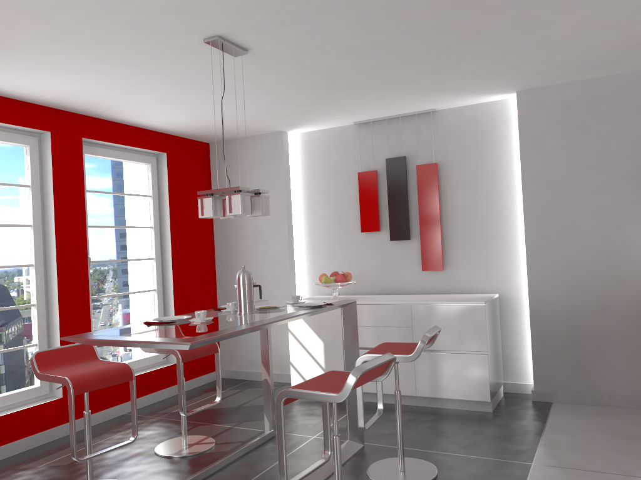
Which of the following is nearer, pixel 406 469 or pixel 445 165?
pixel 406 469

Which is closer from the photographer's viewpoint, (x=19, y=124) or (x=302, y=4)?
(x=302, y=4)

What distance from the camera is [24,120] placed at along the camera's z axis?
420 cm

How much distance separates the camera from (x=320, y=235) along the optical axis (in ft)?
19.0

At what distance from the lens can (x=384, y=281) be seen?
5.46 meters

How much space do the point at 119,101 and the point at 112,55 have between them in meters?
1.03

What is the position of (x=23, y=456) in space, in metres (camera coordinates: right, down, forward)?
(-2.10, 1.54, 3.93)

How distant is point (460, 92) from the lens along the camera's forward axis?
15.2ft

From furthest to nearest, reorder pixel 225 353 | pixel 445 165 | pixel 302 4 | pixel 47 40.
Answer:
pixel 225 353 → pixel 445 165 → pixel 47 40 → pixel 302 4

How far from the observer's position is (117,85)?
3.95 m

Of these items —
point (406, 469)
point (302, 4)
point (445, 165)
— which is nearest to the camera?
point (302, 4)

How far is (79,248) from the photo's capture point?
4.58 m

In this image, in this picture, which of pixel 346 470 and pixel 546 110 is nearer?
pixel 346 470

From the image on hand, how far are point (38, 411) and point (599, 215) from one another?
4581 mm

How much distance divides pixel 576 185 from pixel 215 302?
12.4ft

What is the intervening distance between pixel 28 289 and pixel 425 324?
3.15 meters

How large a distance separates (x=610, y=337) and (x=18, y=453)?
14.9 ft

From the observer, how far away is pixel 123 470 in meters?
3.57

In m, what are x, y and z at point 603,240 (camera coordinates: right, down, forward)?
(2.23, 0.01, 4.38)

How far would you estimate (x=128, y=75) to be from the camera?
3.76 meters

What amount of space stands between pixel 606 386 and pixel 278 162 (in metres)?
3.61

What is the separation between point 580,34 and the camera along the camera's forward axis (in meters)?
3.44

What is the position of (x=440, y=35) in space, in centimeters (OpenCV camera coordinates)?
(72, -123, 333)
